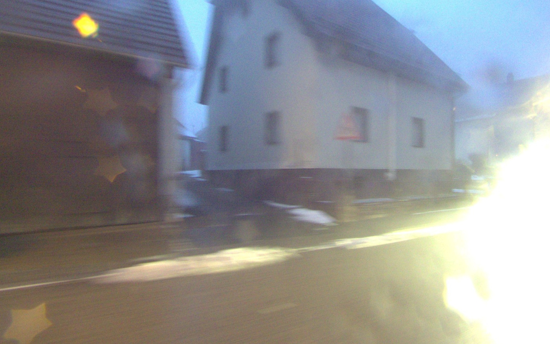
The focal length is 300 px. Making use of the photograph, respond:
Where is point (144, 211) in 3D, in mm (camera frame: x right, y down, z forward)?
(-3261, 946, 7539)

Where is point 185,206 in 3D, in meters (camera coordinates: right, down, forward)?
(-2.60, 0.98, 8.72)

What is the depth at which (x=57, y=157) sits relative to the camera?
262 inches

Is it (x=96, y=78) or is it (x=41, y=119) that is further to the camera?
(x=96, y=78)

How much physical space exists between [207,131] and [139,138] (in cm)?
951

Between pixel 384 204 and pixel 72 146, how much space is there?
28.1 ft

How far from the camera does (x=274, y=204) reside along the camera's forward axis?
10.2 m

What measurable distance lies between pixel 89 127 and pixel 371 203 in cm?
774

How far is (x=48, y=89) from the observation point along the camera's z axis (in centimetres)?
649

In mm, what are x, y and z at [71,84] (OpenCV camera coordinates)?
(-4489, -1858, 6680)

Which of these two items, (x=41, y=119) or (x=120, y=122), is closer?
(x=41, y=119)

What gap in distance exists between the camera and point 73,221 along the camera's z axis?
22.2 feet

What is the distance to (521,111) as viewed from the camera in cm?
3281

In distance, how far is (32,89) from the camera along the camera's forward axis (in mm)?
6375

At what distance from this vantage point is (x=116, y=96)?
716cm

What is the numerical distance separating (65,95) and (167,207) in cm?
332

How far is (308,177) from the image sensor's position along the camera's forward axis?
958 centimetres

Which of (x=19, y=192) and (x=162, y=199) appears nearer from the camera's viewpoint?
(x=19, y=192)

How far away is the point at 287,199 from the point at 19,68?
7.81 m

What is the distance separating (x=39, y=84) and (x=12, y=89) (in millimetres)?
455

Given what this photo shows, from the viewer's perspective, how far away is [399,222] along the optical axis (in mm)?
7832
